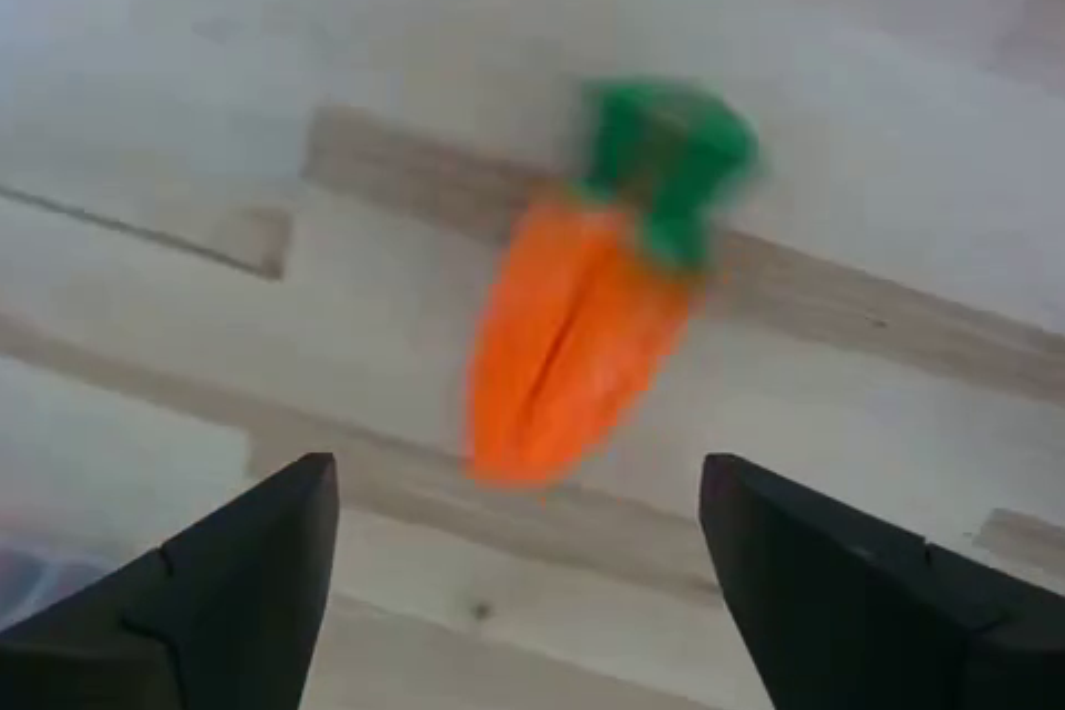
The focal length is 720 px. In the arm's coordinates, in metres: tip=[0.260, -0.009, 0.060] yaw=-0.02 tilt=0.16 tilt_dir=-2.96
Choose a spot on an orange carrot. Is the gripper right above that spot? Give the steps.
Orange carrot: at (575, 353)
Where the gripper would land: (558, 365)
Gap right in the picture ~ 0.004 m
Gap up in the picture ~ 0.002 m
Picture right, in the arm's axes = (cos(yaw), sin(yaw)) = (cos(-0.02), sin(-0.02)) = (1.000, -0.020)
Picture up, in the arm's axes = (-sin(yaw), cos(yaw)) = (0.020, 1.000)
Move = gap right * picture right + gap up * picture up = 0.004 * (1.000, -0.020) + 0.002 * (0.020, 1.000) = (0.004, 0.002) m
Goal = tip + move = (0.260, -0.009) + (0.004, 0.002) = (0.264, -0.007) m
Length of the move = sqrt(0.004**2 + 0.002**2) = 0.004 m
Lined up (within 0.02 m)? 0.004 < 0.02, so yes
